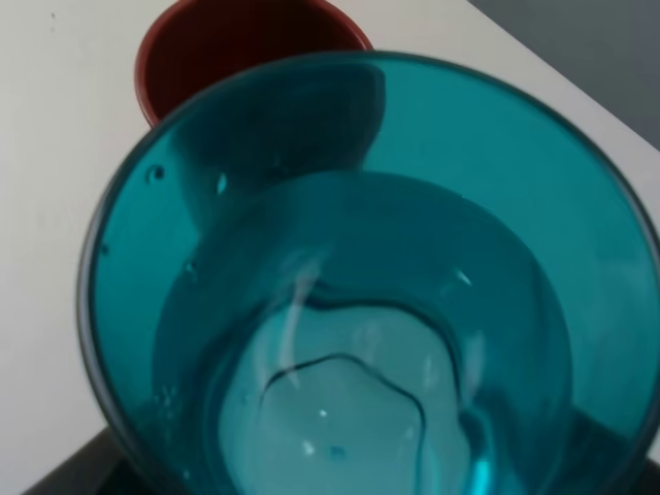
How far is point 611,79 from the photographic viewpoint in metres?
0.46

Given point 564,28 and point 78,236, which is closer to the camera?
point 78,236

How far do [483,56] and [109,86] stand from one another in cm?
19.7

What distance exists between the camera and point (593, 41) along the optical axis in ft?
1.45

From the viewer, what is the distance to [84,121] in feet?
0.97

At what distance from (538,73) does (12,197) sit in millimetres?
275

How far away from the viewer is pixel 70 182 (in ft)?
0.93

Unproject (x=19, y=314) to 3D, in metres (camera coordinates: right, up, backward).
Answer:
(-0.129, -0.027, -0.261)

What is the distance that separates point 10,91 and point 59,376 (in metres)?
0.14

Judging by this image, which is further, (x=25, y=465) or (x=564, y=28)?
(x=564, y=28)

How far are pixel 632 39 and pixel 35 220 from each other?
1.257 ft

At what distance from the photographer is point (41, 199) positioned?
0.28 metres

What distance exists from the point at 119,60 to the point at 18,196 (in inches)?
3.27

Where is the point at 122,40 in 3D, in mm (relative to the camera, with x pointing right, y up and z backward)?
(-104, 103, -313)

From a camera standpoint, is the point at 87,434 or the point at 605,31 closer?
the point at 87,434

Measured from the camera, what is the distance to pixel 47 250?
272 mm

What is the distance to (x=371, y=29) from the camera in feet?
1.12

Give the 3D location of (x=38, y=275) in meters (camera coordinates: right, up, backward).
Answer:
(-0.124, -0.012, -0.268)

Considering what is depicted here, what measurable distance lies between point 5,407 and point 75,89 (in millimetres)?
147

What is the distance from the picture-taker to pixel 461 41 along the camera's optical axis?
34.9cm

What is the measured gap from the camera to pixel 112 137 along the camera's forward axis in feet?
0.97
